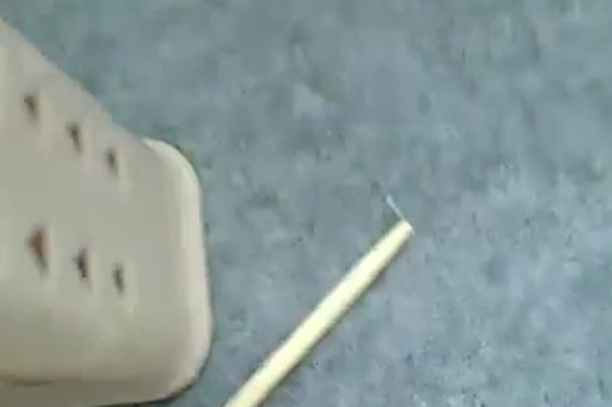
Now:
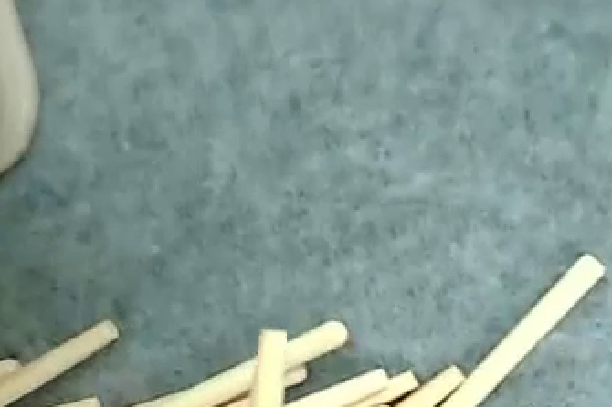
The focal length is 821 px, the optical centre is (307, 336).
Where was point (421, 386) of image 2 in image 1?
out of view
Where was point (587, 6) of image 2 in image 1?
out of view
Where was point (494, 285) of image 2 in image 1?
out of view
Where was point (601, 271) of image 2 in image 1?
out of view
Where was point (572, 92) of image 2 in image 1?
out of view
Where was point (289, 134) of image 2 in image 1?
[403, 383]
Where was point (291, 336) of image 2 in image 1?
out of view
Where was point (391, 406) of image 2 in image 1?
out of view
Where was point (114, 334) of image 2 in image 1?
out of view
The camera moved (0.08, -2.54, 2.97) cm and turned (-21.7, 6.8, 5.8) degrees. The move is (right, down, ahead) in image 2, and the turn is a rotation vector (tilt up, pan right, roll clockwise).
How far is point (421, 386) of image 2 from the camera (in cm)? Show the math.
Same point in image 1: out of view, so can't triangulate
Depth ≈ 17.7 cm
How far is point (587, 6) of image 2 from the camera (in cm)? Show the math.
Same point in image 1: out of view, so can't triangulate
Depth ≈ 15.5 cm
